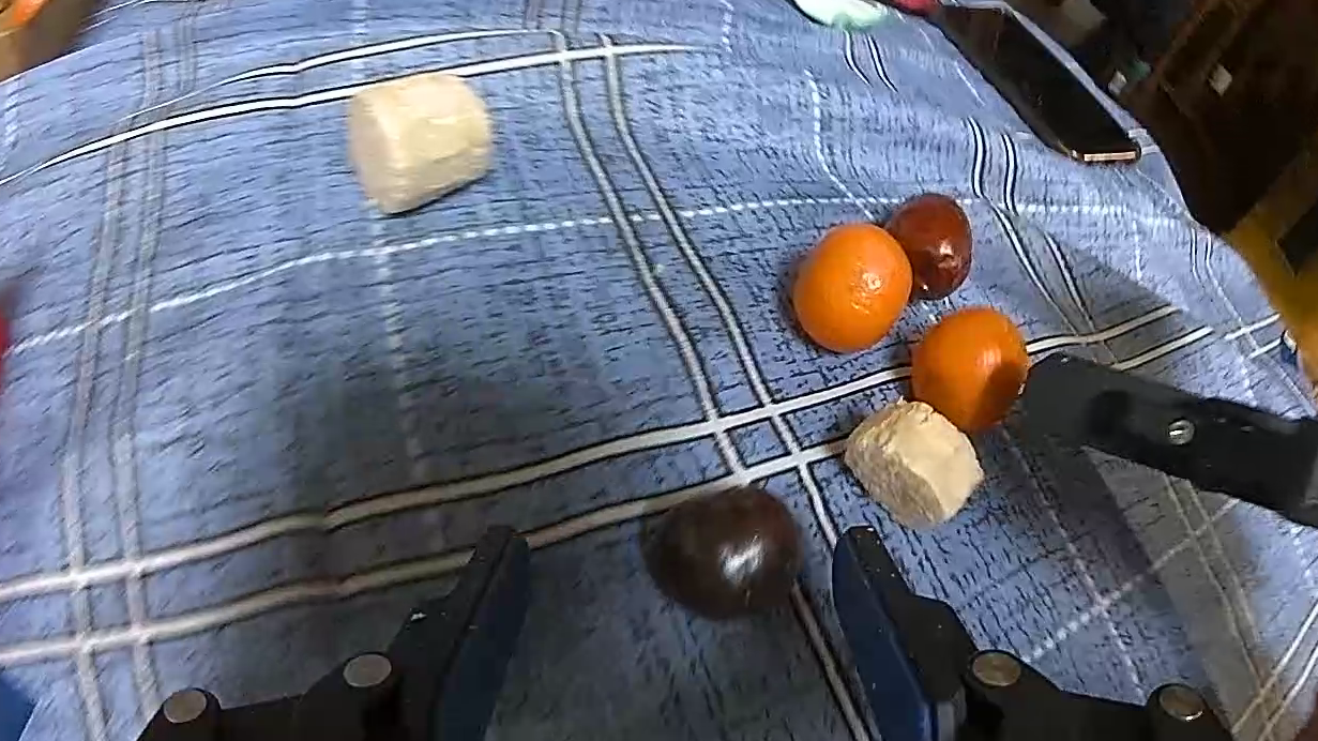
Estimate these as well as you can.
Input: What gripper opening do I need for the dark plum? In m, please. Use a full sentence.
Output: The physical width of the dark plum comes out to 0.03 meters.
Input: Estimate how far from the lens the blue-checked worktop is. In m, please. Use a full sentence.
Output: By my estimate, the blue-checked worktop is 0.13 meters from the camera.
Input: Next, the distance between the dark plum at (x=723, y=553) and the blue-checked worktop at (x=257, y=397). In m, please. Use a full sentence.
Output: The segment joining the dark plum and the blue-checked worktop has a length of 0.11 meters.
